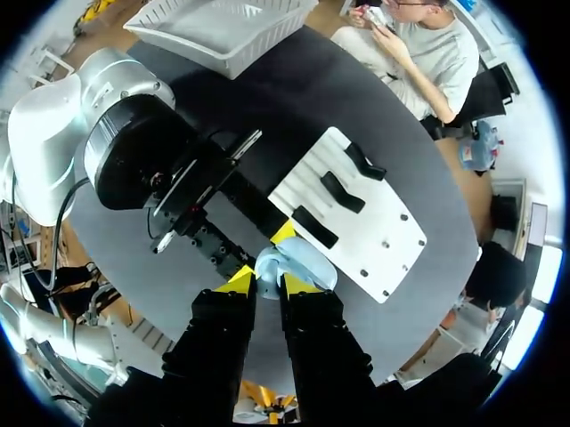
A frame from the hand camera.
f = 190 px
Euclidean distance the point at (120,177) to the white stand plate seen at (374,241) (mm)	327
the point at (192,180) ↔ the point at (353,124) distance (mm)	267
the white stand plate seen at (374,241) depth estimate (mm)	278
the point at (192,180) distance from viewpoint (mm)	125
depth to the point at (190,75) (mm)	245
